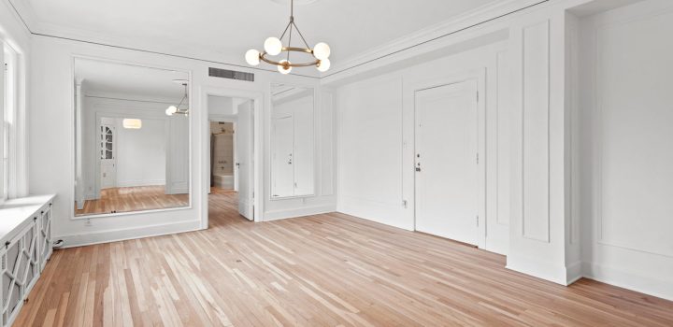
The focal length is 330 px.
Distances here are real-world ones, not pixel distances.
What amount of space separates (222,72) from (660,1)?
5.10 m

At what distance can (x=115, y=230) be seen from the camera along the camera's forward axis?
4.42 meters

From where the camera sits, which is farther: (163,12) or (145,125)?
(145,125)

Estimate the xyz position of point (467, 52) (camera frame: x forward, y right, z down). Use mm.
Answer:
(4207, 1673, -1411)

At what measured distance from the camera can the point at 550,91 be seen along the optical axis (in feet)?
10.1

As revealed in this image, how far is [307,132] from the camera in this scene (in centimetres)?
621

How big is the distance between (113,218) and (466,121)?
191 inches

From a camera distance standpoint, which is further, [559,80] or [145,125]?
[145,125]

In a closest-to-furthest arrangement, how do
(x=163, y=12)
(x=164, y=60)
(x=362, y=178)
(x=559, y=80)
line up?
(x=559, y=80)
(x=163, y=12)
(x=164, y=60)
(x=362, y=178)

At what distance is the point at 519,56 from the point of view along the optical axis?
130 inches

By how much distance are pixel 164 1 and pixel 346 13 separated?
6.37 feet

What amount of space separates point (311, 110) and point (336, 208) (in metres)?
1.98

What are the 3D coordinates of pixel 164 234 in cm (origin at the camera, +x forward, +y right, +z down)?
(474, -246, 101)

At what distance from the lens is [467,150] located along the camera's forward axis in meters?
4.26

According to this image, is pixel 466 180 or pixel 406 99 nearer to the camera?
pixel 466 180

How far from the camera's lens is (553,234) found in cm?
307

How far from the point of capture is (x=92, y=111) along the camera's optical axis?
442 centimetres

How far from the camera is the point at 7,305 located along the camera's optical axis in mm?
2213

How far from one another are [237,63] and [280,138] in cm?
145

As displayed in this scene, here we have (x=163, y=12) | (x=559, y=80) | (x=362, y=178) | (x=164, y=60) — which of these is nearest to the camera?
(x=559, y=80)

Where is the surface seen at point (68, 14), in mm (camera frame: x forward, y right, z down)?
(3746, -3038, -1691)

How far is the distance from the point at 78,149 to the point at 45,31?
145 centimetres

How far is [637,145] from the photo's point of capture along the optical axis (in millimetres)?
2850
